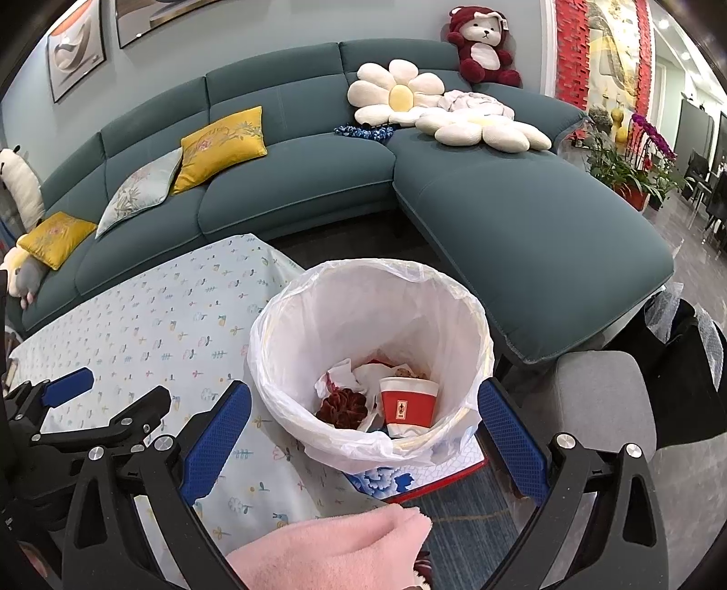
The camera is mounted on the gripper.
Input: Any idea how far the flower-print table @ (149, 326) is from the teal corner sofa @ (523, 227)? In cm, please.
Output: 72.7 centimeters
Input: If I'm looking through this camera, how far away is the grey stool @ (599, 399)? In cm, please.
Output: 37.4 centimeters
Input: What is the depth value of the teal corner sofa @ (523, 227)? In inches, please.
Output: 19.7 inches
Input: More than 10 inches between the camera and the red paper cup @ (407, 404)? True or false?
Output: true
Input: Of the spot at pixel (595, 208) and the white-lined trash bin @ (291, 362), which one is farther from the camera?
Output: the spot at pixel (595, 208)
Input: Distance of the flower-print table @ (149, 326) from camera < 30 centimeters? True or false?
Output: false
